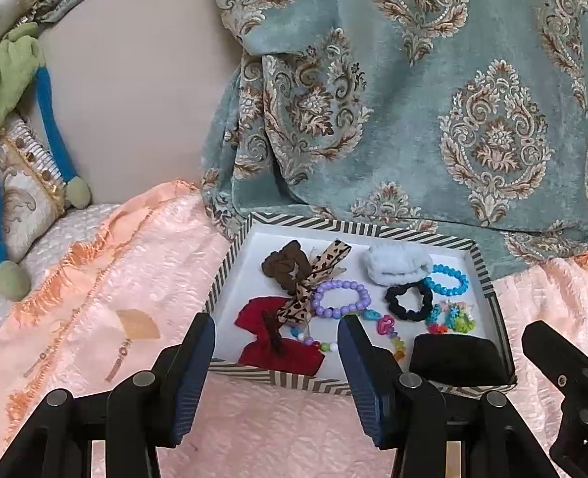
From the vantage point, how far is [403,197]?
437 millimetres

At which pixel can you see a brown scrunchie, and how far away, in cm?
(284, 265), 34.9 cm

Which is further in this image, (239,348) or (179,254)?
(179,254)

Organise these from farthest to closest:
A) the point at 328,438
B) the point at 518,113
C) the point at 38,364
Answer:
the point at 518,113, the point at 38,364, the point at 328,438

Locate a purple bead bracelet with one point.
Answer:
[341,300]

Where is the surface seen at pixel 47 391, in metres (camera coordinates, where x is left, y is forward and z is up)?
(0.278, 0.229, -0.172)

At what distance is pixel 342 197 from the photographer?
0.462 metres

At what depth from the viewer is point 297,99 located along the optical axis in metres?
0.417

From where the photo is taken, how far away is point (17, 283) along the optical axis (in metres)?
0.335

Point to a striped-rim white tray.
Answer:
(489, 288)

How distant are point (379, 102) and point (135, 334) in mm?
438

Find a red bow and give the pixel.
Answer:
(279, 347)

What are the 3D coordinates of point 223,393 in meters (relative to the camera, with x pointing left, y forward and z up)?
(0.065, 0.257, -0.146)

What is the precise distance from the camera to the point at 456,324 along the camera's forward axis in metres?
0.312

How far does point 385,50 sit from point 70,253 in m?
0.545

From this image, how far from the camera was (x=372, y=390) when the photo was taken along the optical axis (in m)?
0.074

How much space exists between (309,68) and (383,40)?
0.114 metres

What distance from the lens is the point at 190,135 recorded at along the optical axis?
0.512 meters

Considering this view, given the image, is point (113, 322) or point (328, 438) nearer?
point (328, 438)

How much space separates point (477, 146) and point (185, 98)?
0.489 meters

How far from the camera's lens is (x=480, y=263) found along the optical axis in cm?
35.7
